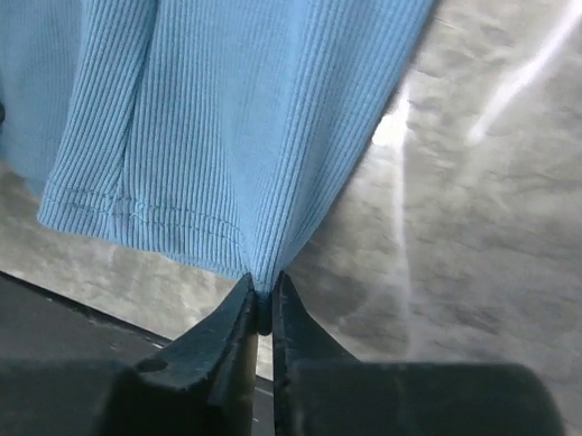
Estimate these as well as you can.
How far off is point (426, 210) from whoever took this picture in inches? No need to be exact. Spell it out.

five inches

Please compute the straight-line distance between point (426, 210) and point (285, 61). (Unit: inches) No need to be exact. Spell it out.

two inches

the depth at point (285, 61) in inches? No need to be exact. Spell it out.

four inches

Depth estimate for point (269, 193), please. (Unit: inches) No need to be exact. Spell it out.

five inches

